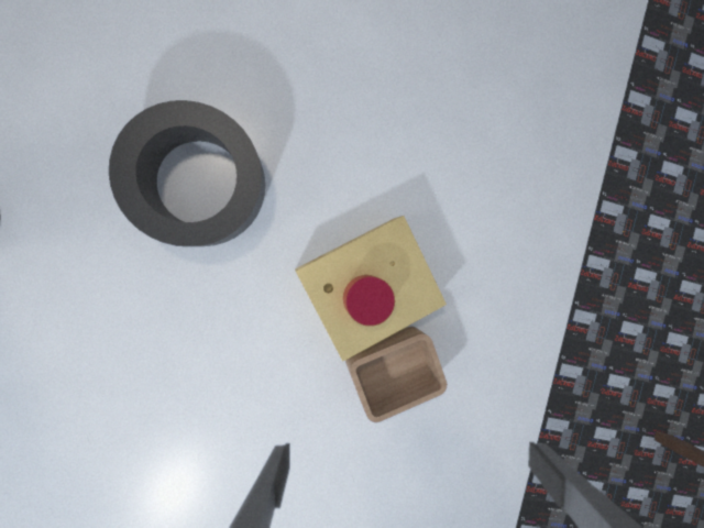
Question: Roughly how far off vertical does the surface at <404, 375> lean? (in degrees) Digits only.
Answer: 90

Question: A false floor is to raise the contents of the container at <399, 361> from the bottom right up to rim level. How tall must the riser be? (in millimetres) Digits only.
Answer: 30

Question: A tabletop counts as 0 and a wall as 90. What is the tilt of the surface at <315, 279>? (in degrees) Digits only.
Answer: 0

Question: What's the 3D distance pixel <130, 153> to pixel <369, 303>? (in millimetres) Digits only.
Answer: 222

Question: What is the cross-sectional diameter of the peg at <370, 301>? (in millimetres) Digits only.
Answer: 42

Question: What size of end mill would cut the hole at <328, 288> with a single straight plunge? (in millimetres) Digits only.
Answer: 9

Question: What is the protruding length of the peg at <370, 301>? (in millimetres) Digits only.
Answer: 22

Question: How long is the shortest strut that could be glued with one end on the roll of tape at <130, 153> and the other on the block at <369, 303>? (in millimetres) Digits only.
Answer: 58

